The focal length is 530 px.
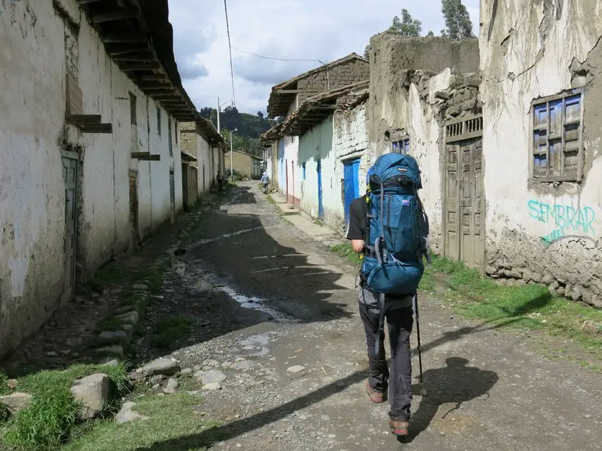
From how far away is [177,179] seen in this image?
21635mm

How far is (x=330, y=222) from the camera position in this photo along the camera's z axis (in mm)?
16951

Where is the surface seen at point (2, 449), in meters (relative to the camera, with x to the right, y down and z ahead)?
(-2.13, 1.60, 3.88)

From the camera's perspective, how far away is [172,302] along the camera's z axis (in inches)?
328

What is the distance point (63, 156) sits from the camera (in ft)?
23.6

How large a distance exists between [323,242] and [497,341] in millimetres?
8926

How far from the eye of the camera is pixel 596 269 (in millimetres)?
6023

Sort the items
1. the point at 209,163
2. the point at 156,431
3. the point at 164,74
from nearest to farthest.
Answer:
the point at 156,431
the point at 164,74
the point at 209,163

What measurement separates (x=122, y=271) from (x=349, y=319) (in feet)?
15.8

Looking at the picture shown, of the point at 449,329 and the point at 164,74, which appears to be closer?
the point at 449,329

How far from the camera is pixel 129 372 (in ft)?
17.1

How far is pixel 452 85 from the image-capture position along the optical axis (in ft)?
29.2

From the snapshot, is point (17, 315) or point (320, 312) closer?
point (17, 315)

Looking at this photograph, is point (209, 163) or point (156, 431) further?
point (209, 163)

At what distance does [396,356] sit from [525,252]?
4.47 metres

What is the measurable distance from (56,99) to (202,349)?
3764mm

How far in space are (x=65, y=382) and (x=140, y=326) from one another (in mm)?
2272

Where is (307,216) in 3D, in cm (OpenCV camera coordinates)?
(28, -37, 2129)

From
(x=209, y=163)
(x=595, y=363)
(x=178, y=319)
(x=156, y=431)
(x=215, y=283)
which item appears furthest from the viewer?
(x=209, y=163)

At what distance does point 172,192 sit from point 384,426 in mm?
17279

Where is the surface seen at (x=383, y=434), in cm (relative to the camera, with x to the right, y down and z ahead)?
(56, 143, 364)

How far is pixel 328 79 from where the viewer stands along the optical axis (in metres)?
23.8

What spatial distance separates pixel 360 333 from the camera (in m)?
6.08
